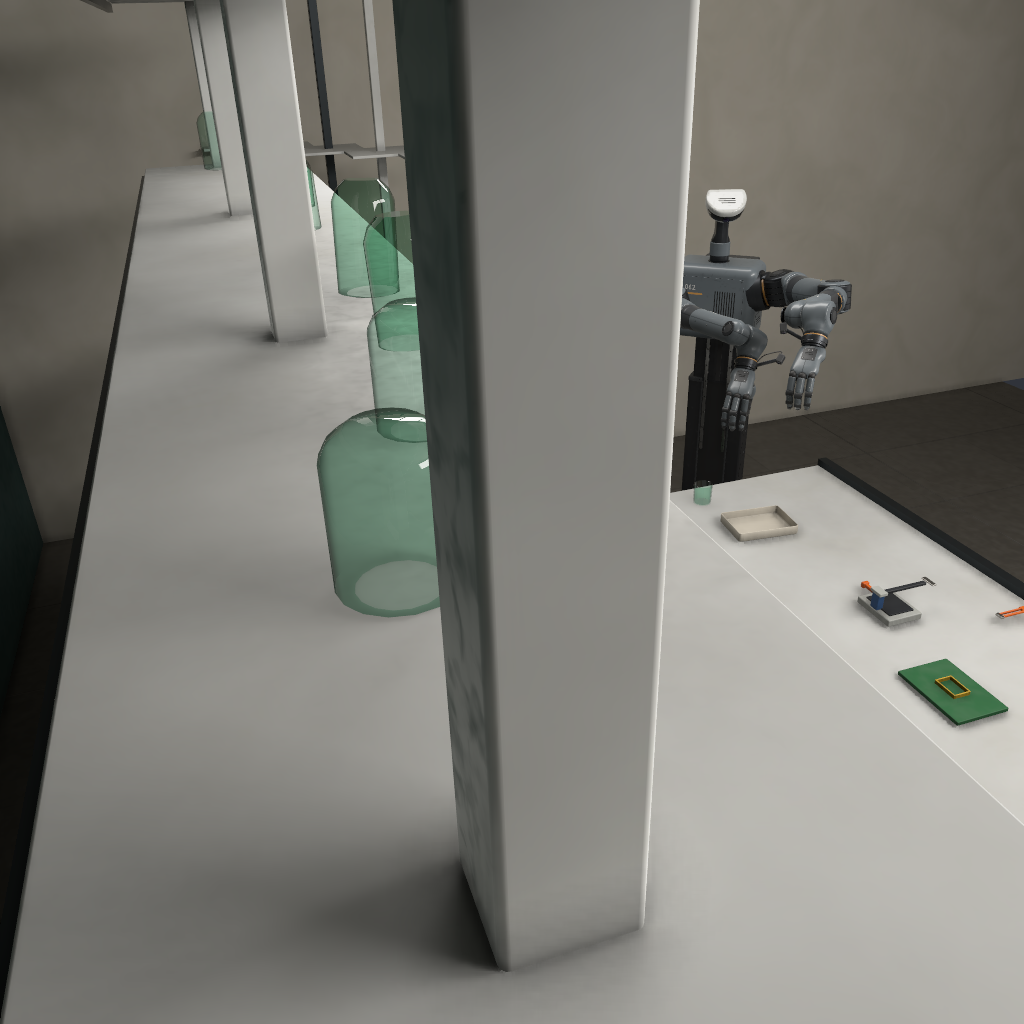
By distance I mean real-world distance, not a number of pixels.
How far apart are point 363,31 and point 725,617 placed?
3.88 meters

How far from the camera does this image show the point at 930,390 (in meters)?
5.69

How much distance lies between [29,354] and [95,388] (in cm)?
29.3

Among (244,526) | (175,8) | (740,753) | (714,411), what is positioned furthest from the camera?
(175,8)

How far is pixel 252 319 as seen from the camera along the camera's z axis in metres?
1.31

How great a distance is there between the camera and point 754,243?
483.5cm

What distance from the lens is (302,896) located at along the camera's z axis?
0.43 m

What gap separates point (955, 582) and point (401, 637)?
2.09 meters

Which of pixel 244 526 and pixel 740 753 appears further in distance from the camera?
pixel 244 526

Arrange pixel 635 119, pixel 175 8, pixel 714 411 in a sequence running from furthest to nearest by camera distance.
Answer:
pixel 175 8
pixel 714 411
pixel 635 119

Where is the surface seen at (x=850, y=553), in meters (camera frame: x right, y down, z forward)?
(0.917, 0.112, 2.455)

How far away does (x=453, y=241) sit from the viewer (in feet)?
0.83

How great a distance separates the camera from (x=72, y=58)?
138.69 inches

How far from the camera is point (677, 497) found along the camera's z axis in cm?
277.4

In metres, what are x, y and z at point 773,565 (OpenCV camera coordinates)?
(0.696, 0.142, 2.412)

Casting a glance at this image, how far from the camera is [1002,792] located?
1.69m

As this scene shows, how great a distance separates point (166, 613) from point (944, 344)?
228.90 inches

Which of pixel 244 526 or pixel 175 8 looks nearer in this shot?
pixel 244 526

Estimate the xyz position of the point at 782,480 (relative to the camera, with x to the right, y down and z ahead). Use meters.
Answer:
(0.852, -0.099, 2.856)

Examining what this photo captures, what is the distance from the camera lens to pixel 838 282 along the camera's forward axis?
257.2cm

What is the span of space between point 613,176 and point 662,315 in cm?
4.5

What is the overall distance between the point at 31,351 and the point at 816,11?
3.98m

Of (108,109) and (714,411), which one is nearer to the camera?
(714,411)
